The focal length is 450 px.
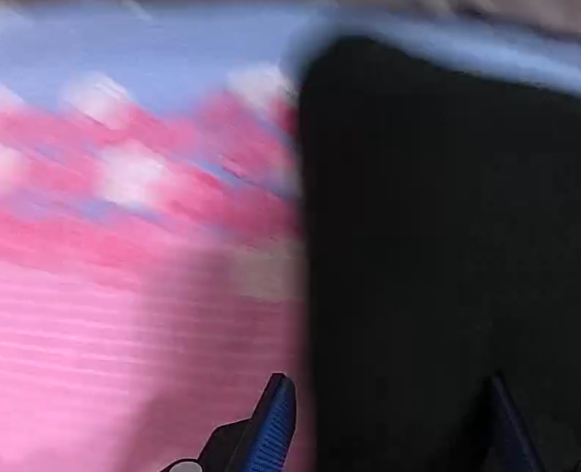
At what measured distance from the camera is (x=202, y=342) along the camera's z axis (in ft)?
0.575

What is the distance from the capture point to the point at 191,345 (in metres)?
0.175

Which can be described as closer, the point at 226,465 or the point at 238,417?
the point at 226,465

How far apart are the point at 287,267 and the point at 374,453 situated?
0.086m

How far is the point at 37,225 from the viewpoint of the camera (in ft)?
0.688

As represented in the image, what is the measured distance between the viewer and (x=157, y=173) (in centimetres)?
22.3

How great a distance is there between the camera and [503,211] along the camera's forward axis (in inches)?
6.56

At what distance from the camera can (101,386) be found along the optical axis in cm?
16.6

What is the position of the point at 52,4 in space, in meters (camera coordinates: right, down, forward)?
(-0.216, -0.198, 0.318)

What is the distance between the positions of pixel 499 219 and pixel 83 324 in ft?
0.585

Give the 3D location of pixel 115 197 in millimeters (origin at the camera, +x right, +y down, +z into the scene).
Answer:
(-89, -20, 216)

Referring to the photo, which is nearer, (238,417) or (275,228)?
(238,417)

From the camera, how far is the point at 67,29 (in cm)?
30.1

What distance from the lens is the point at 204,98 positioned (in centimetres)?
25.1

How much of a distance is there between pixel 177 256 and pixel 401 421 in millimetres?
117

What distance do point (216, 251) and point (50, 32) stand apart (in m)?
0.258

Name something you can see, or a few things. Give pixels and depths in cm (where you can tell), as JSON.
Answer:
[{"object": "folded black fabric pants", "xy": [572, 306], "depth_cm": 14.5}, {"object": "pale blue band", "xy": [45, 46]}]
